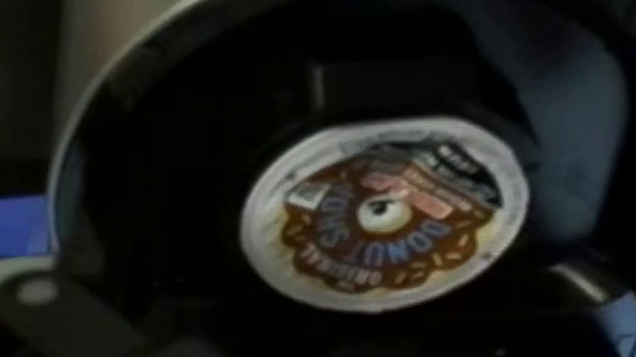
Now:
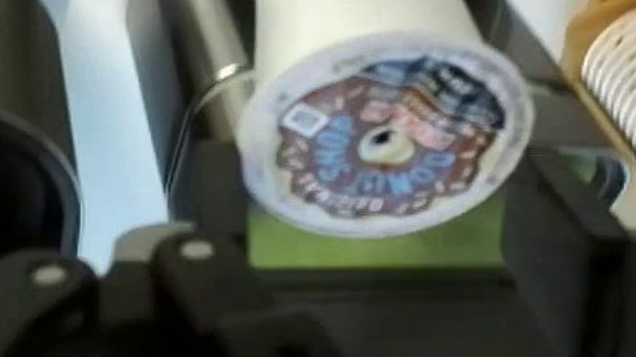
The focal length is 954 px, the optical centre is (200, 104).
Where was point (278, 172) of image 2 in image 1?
moved
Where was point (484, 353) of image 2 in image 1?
out of view
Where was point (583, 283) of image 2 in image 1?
on the gripper
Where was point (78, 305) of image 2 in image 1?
on the gripper
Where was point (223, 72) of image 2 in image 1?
out of view
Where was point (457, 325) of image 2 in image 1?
out of view
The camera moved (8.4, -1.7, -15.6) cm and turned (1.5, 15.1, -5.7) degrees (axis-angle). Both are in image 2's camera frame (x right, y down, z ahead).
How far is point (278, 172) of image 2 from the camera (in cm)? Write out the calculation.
In image 1: it moved, so can't triangulate
Depth by eye ≈ 16.4 cm
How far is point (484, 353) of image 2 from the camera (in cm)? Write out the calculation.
In image 1: out of view, so can't triangulate
Depth by eye ≈ 54.5 cm
